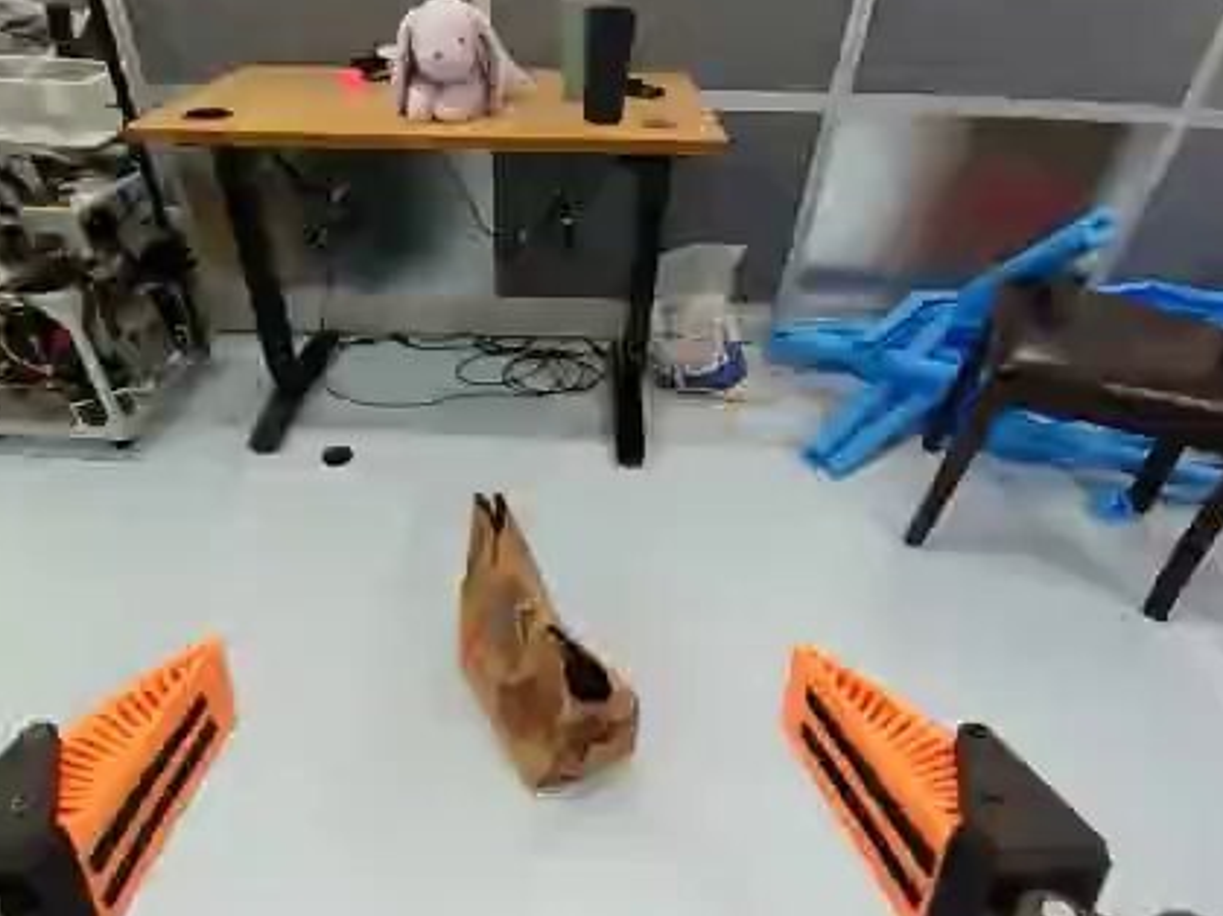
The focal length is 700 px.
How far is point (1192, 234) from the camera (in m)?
1.799
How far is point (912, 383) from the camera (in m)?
1.647
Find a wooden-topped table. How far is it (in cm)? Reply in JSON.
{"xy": [243, 109], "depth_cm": 128.6}
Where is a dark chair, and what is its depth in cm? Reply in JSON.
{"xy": [1116, 366], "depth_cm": 114.0}
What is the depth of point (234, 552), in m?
1.398
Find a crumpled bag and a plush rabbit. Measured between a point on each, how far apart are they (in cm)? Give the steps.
Crumpled bag: pixel (538, 663), depth ≈ 94.0 cm
Plush rabbit: pixel (448, 62), depth ≈ 116.5 cm
Offset across the image ≈ 96.4 cm
Depth offset = 116.5 − 94.0 = 22.5 cm
Total distance = √(offset across the image² + depth offset²) = √(96.4² + 22.5²) = 99.0 cm
